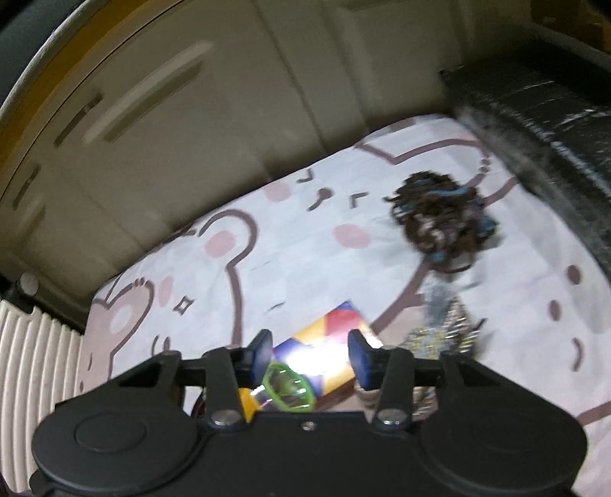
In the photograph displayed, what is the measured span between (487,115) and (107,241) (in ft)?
1.976

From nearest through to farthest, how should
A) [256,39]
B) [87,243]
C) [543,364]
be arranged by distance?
1. [543,364]
2. [256,39]
3. [87,243]

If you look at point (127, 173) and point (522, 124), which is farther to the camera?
point (127, 173)

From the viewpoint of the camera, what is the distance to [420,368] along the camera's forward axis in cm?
8.4

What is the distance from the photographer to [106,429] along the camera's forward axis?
1.64 inches

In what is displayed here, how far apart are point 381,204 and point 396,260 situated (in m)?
0.075

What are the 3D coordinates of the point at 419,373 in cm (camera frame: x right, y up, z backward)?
(3.5, -3.5, -8.3)

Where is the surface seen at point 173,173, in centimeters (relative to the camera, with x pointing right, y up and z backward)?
(-19.8, 13.3, -36.0)

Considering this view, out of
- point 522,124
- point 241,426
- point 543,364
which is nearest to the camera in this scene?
point 241,426

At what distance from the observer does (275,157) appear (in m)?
0.384

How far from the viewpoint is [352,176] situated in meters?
0.337

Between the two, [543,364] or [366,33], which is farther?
[366,33]

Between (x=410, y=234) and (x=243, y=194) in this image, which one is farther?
(x=243, y=194)

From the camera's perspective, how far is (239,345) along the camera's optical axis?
0.266m

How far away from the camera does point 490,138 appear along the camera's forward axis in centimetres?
27.0

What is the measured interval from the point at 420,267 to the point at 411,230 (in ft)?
0.116

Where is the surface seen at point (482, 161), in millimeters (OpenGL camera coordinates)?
(205, 126, -281)

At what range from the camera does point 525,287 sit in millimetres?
193

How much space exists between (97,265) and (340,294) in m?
0.475

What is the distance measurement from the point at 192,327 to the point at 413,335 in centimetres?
24.0

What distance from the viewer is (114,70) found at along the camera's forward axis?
0.720 ft

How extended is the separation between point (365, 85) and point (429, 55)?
0.111 m

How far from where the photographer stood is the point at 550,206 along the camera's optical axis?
21.4 centimetres
